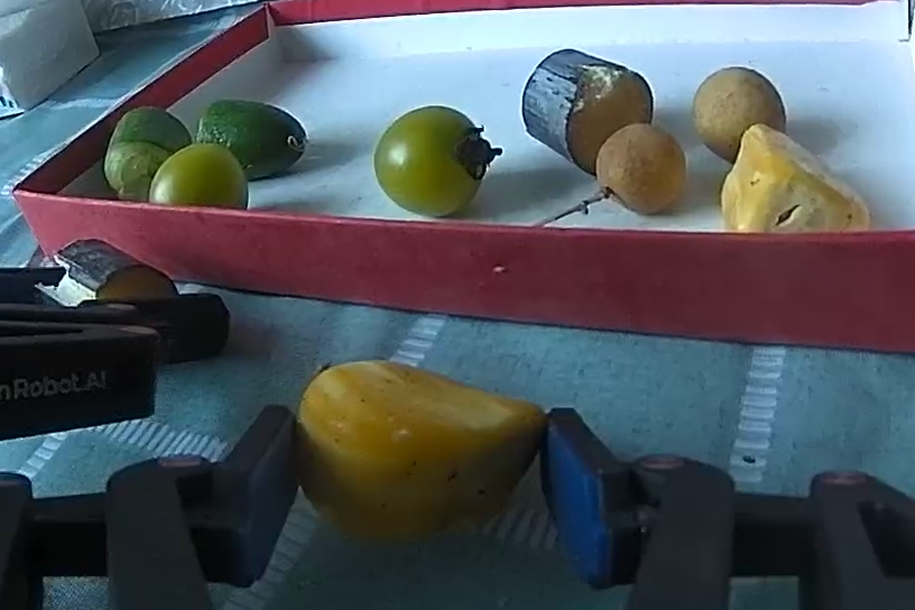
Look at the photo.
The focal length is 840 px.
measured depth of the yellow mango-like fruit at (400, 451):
0.126m
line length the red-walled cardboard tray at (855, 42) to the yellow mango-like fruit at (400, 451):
0.271m
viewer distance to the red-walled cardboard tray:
0.298m
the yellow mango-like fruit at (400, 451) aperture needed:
0.037m
